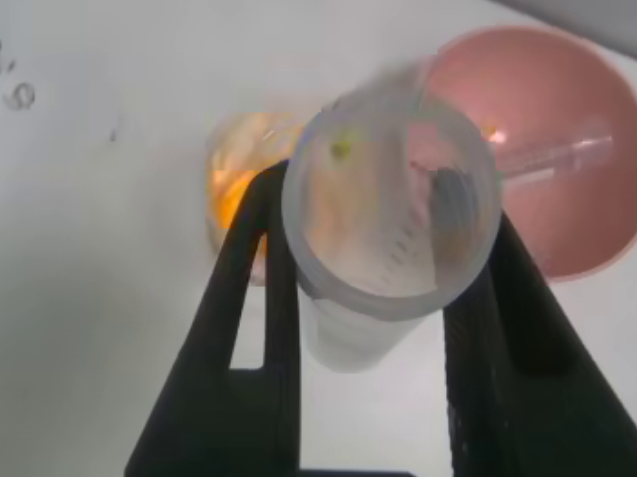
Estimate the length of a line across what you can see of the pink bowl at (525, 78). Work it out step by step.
Physical size: about 14.3 cm
Edge pixels: (493, 29), (628, 247)
Size in the image = sqrt((628 - 493)^2 + (247 - 29)^2) = 256 px
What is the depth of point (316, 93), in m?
0.391
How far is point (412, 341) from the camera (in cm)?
36.4
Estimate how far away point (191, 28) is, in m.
0.391
